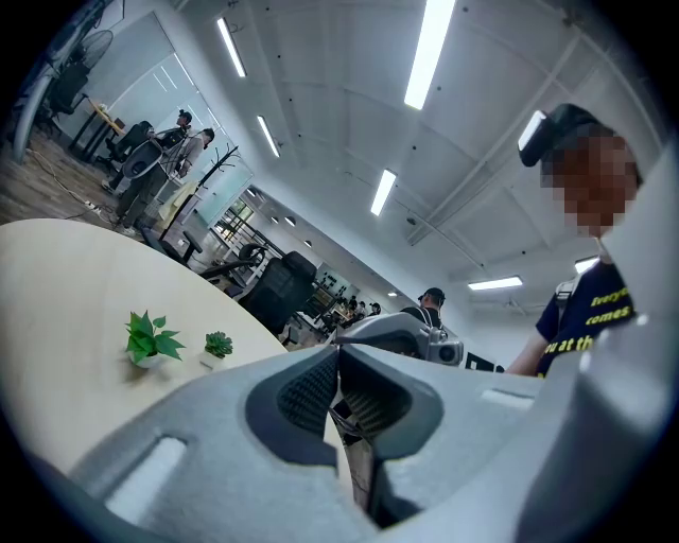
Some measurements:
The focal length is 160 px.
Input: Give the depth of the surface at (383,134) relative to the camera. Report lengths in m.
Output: 2.286
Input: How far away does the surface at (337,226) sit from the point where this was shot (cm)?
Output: 435.8
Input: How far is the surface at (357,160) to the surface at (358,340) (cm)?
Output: 400.7
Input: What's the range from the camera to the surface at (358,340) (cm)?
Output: 13.9
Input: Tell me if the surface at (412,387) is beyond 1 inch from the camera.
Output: yes
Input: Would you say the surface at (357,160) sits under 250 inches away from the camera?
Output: yes
